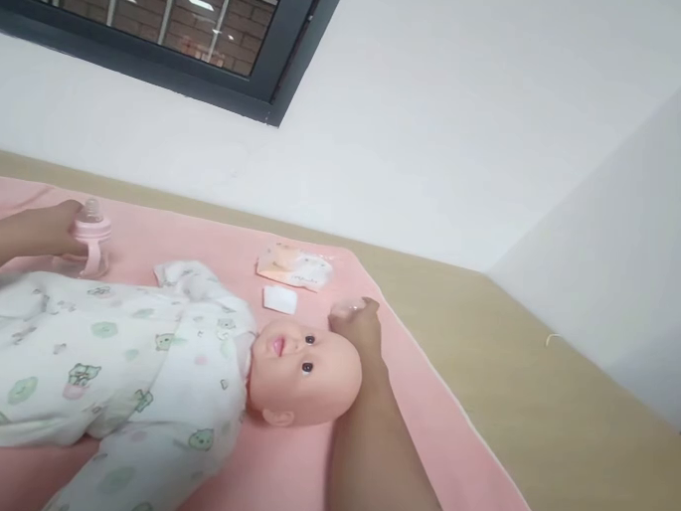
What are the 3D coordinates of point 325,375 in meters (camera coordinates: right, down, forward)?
(-0.014, 0.134, 0.289)

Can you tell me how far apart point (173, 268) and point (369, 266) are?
17.71 inches

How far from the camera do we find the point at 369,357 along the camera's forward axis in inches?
16.14

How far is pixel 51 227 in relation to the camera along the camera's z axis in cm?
28.2

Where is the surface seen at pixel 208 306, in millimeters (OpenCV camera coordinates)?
(-130, 66, 315)

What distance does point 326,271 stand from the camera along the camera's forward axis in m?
0.570

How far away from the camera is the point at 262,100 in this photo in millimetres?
656

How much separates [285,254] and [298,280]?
0.067 m

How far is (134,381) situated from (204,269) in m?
0.251

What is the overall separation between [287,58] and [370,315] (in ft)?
2.305

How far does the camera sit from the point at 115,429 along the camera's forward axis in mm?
234

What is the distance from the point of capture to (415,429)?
408 millimetres

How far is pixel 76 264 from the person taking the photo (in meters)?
0.367

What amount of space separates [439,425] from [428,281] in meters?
0.435

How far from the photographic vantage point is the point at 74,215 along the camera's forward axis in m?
0.319

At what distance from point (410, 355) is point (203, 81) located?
783 mm

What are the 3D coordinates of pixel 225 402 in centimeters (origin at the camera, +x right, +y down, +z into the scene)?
(-8.8, 14.7, 25.2)

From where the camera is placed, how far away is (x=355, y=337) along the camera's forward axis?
44.1 centimetres
